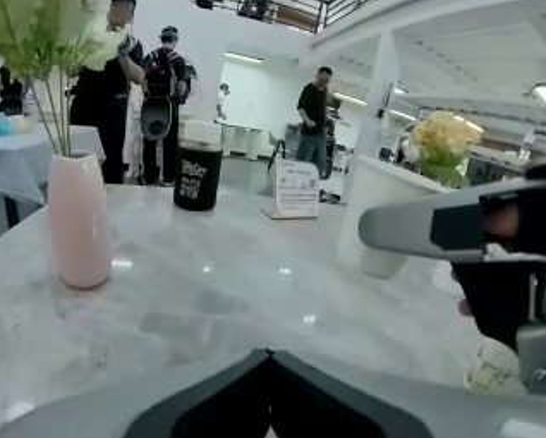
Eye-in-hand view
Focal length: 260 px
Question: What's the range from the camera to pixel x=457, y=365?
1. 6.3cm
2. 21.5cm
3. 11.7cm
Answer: 2. 21.5cm

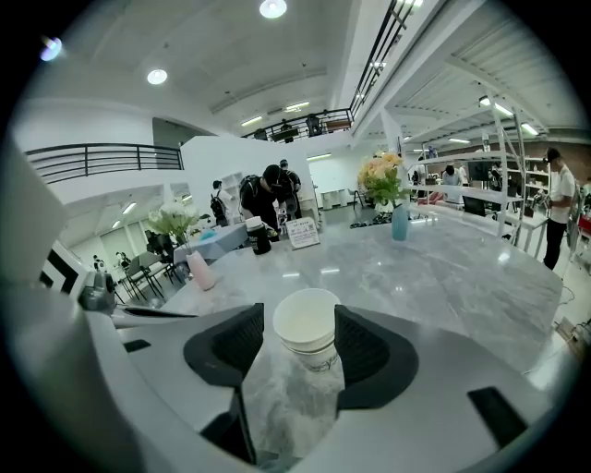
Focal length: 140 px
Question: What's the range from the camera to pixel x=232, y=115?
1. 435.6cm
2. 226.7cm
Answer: 1. 435.6cm

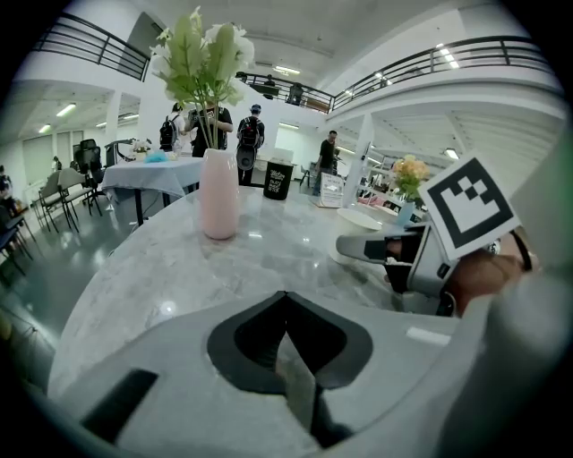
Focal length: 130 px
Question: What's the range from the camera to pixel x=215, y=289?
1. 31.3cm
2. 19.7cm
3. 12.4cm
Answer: 3. 12.4cm

